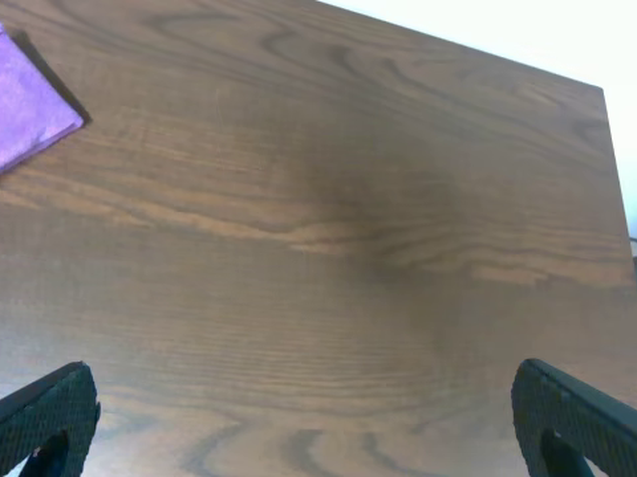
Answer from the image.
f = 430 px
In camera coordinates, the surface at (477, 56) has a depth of 25 inches.
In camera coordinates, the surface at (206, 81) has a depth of 19 inches.
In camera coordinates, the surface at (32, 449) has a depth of 3 inches.
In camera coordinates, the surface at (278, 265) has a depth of 18 inches.
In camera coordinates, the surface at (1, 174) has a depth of 15 inches.
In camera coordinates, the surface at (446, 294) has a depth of 20 inches.
